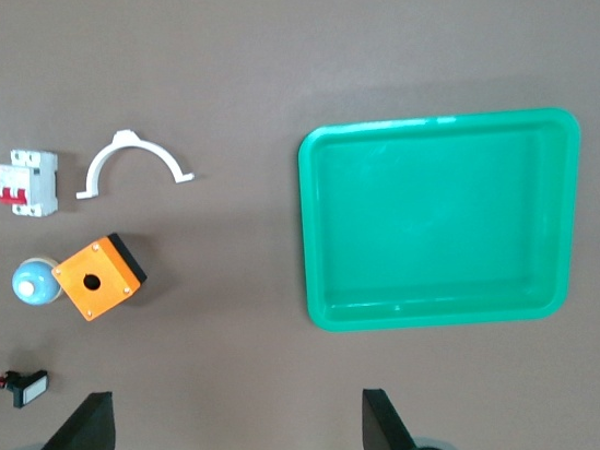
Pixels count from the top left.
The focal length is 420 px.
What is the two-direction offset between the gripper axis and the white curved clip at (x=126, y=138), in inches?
Left 6.3 inches; up 5.9 inches.
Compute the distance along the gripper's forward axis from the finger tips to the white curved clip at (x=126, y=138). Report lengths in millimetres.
381 millimetres.
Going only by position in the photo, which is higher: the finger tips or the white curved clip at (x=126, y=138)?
The white curved clip at (x=126, y=138).
